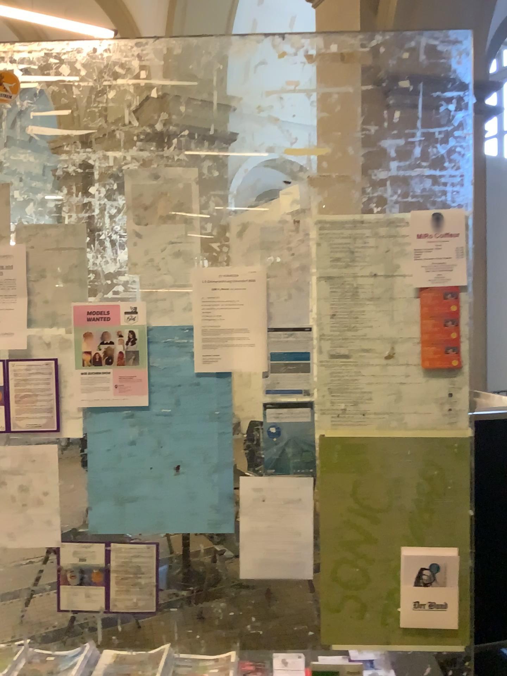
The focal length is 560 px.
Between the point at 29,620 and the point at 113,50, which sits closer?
the point at 113,50

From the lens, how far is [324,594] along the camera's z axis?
1621mm

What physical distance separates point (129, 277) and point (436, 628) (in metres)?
1.32

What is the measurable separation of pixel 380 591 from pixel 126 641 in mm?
1202

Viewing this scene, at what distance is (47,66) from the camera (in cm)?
159

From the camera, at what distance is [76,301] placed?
162 centimetres

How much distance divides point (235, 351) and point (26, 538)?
841mm

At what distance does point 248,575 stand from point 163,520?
29 cm

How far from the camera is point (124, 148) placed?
160cm

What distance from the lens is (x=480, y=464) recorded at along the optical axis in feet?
7.90

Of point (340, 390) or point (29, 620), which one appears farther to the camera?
point (29, 620)

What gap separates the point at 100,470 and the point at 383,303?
95 centimetres

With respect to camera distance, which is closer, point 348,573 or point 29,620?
point 348,573

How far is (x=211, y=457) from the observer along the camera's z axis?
1624 mm

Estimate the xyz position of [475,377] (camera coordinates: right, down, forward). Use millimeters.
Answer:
(655, 138, 1642)

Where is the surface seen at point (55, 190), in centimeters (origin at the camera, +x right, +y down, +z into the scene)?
(-57, -41, 162)

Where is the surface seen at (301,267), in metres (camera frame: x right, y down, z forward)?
(0.14, -0.18, 1.60)

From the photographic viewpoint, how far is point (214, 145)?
159 cm

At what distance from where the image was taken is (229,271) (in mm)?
1577

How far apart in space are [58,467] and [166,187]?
2.86ft

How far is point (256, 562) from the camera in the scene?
1.63 meters
